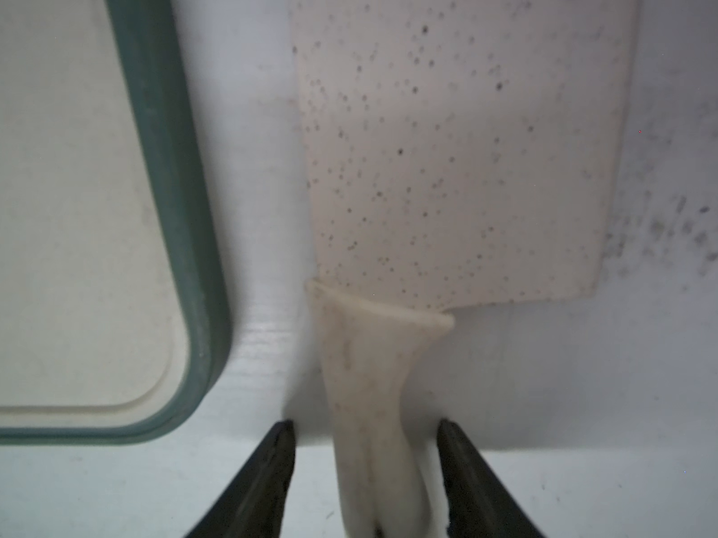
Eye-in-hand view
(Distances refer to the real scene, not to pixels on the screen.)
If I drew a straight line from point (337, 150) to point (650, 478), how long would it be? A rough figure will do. Roughly 136 mm in a straight line.
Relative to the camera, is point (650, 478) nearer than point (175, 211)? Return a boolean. false
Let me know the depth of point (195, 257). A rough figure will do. Estimated at 73 mm.
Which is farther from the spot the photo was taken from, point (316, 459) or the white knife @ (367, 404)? Point (316, 459) is the more distant one.
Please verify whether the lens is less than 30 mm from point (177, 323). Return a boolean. false
